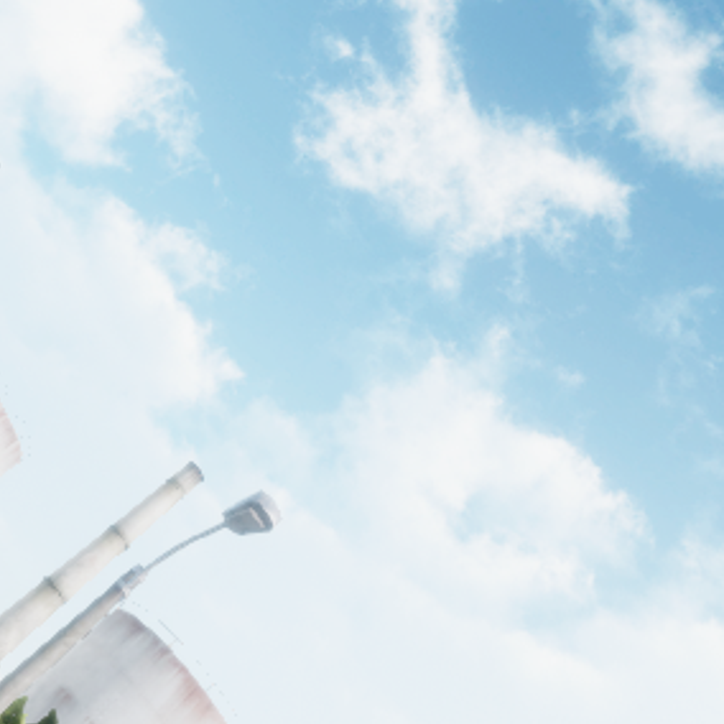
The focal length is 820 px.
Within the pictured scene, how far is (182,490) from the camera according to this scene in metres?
55.7

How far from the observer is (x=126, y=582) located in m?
12.4

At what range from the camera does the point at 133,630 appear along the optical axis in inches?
2130

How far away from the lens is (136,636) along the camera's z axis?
2115 inches

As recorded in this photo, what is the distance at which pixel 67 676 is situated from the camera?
172 feet
